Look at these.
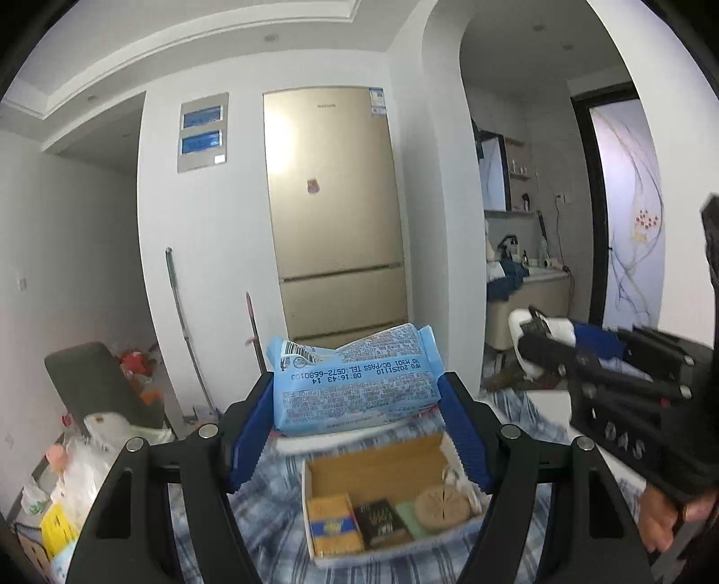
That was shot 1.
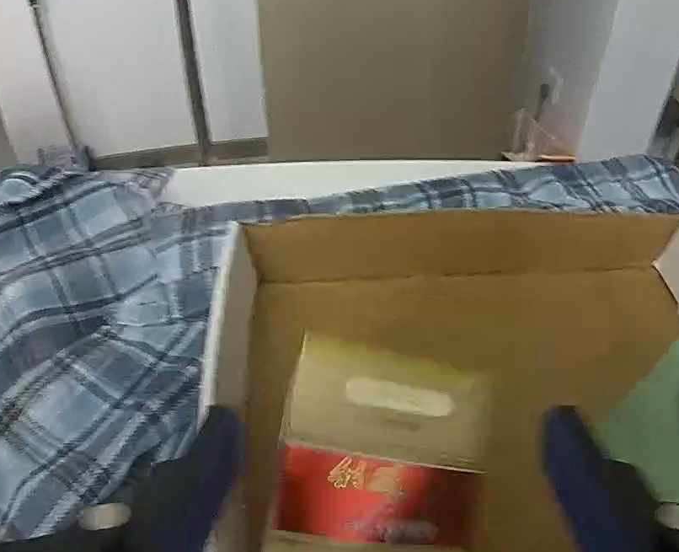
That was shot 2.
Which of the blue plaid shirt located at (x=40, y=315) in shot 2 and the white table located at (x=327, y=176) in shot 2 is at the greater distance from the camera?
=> white table
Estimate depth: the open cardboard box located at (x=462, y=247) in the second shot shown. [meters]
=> 0.245
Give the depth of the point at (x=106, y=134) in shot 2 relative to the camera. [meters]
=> 1.521
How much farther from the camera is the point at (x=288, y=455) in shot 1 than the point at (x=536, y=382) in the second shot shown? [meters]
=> 0.218
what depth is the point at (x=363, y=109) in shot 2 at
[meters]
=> 1.011
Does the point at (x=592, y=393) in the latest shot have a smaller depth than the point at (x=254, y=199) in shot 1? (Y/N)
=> Y
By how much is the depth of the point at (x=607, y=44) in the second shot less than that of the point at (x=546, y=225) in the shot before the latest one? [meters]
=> 0.788
